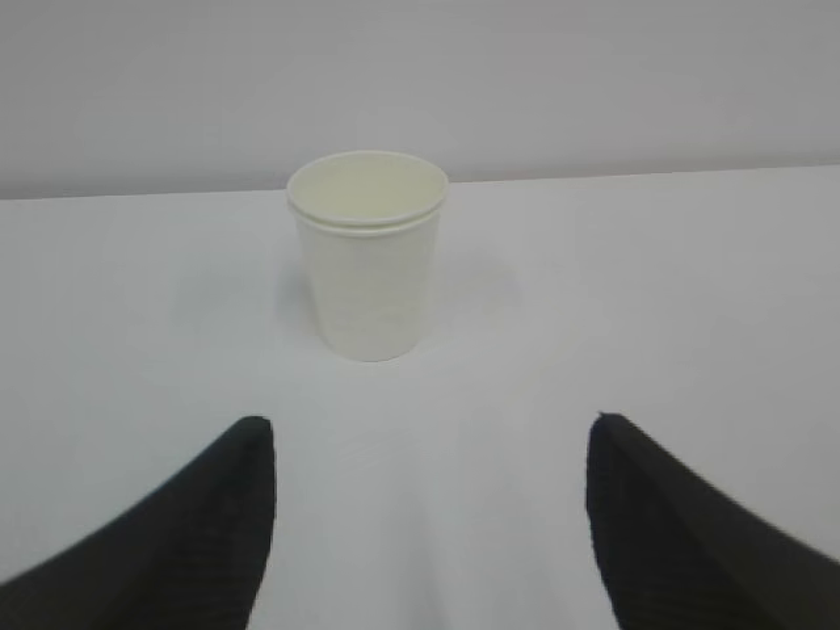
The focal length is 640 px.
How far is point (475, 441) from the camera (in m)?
0.281
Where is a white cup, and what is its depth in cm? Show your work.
Location: (365, 206)
Endpoints: (367, 151), (367, 360)
Size in the image = 360 - 151 = 209 px
Actual size ≈ 10.3 cm
Depth = focal length * actual size / size in the image = 640 * 10.3 / 209 = 31.5 cm
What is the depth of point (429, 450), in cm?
27.6
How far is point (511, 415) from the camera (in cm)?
29.4
